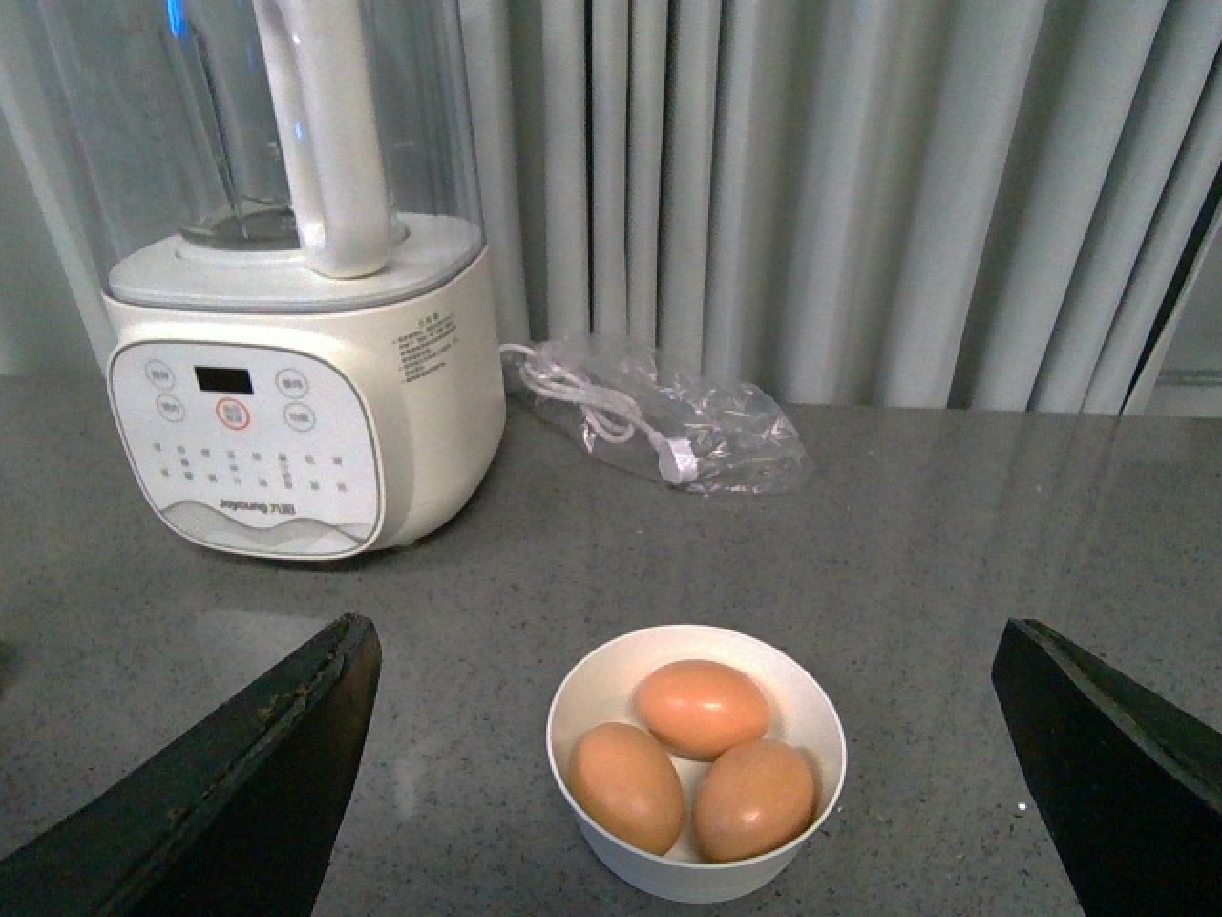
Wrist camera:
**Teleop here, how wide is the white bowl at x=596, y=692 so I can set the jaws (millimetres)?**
About 116 mm across.

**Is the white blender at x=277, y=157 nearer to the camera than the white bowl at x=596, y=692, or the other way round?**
Closer: the white bowl

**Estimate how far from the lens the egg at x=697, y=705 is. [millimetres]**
The egg at x=697, y=705 sits about 323 mm away.

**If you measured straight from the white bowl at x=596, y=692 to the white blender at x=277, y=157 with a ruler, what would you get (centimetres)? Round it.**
~32 cm

